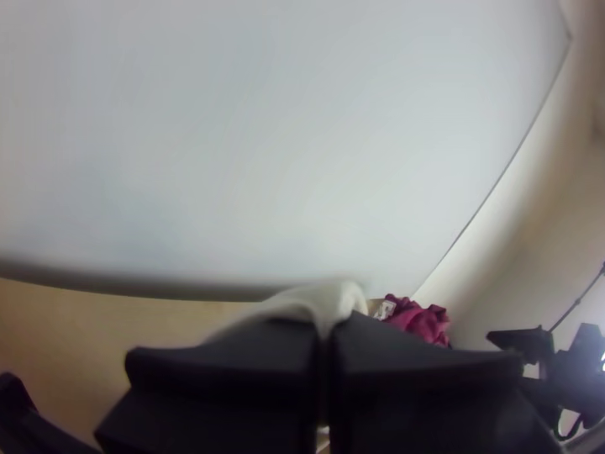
**Question:** Tell me which of the surface at <499, 135> and the surface at <84, 227> is more distant from the lens.
**Answer:** the surface at <499, 135>

**Question:** Estimate the real-world distance between the surface at <163, 340> and the surface at <545, 206>.
**Answer:** 195.3 centimeters

**Question:** i need the depth for the surface at <165, 391>
**Answer:** 3.9 centimeters

**Question:** What's the depth of the surface at <163, 340> in this frame?
**Answer:** 44.3 centimeters

